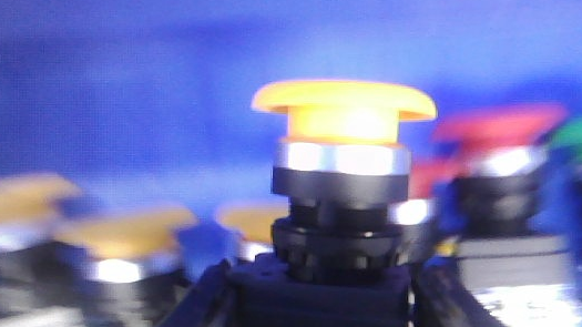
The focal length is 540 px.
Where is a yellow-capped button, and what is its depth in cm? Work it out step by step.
Pixel: (339, 111)
Edges: (342, 142), (345, 81)
Size in the image = √((345 - 342)² + (142 - 81)²) = 61 px
Actual size ≈ 1.2 cm
Distance from the camera = focal length · actual size / size in the image = 540 · 1.2 / 61 = 10.6 cm
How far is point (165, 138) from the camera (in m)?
0.211
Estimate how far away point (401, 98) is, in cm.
10.8
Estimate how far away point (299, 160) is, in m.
0.109
